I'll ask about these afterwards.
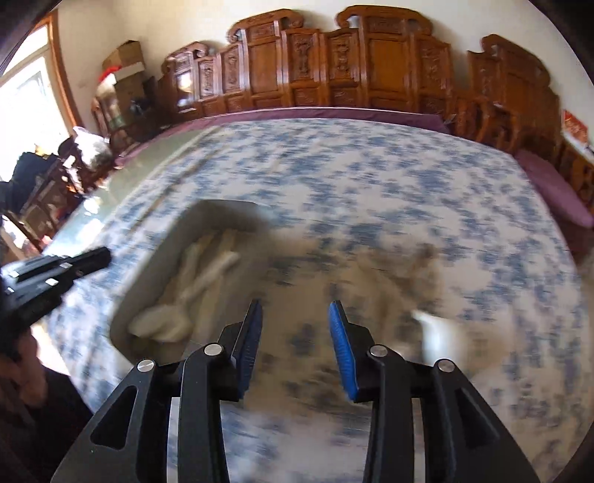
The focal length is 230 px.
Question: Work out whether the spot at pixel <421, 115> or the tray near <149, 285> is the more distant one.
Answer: The spot at pixel <421, 115>

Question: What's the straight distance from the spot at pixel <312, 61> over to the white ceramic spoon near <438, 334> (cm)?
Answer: 135.9 cm

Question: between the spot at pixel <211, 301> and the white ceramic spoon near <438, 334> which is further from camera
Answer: The spot at pixel <211, 301>

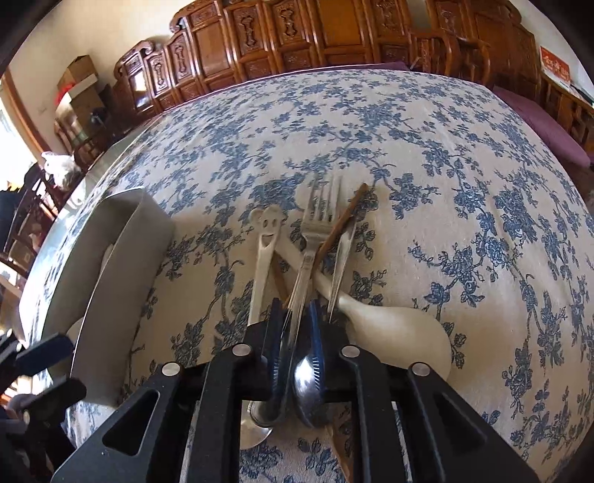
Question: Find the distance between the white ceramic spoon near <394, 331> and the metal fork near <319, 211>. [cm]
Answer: 10.7 cm

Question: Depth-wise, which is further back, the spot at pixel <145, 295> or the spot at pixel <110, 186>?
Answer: The spot at pixel <110, 186>

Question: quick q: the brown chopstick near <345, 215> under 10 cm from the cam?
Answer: No

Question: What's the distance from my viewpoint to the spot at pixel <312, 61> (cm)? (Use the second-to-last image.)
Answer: 93.8 cm

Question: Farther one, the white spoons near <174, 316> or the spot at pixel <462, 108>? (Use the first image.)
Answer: The spot at pixel <462, 108>

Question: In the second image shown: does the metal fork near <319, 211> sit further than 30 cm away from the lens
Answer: No

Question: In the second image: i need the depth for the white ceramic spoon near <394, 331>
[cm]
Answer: 10.7 cm

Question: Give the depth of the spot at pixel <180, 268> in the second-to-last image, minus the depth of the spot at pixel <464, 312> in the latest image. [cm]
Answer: 15.8 cm

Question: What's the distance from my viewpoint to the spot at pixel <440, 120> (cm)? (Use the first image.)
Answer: 80.4 cm

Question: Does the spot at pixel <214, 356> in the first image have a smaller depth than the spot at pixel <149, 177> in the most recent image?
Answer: Yes

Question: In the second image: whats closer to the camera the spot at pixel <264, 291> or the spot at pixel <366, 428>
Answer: The spot at pixel <366, 428>

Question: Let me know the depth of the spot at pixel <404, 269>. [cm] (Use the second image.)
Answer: 13.7 cm

